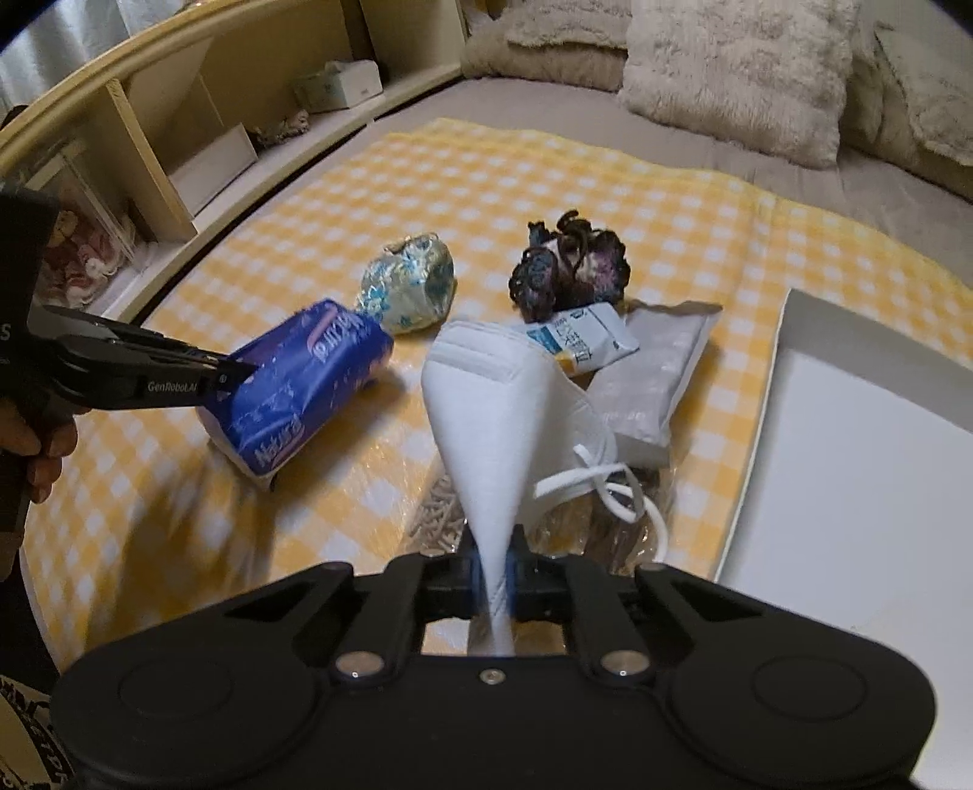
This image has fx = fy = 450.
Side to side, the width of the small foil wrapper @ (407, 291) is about 7.7cm.
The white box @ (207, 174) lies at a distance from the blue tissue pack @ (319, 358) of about 50.4cm.
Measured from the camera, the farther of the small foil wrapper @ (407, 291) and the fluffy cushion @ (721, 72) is the fluffy cushion.
